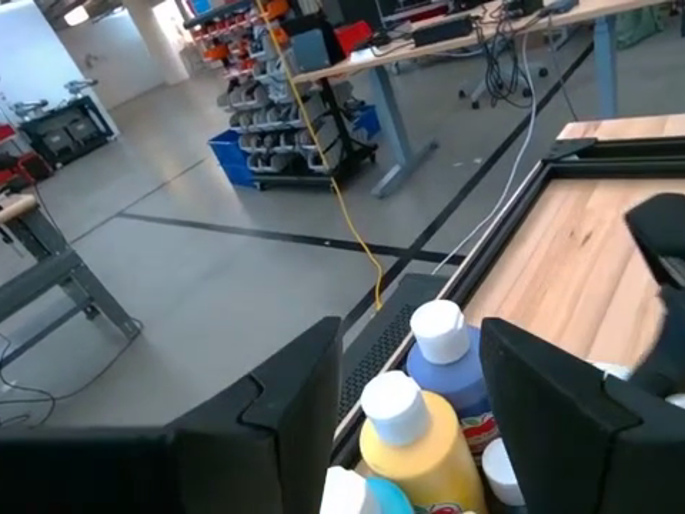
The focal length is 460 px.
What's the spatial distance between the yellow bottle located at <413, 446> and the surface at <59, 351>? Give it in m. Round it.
about 2.92 m
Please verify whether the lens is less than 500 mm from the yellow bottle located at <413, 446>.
yes
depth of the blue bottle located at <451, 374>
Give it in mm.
about 236 mm
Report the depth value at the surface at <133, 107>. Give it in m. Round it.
about 6.52 m
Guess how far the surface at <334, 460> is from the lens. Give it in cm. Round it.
about 37 cm
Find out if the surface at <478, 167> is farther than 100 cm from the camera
yes
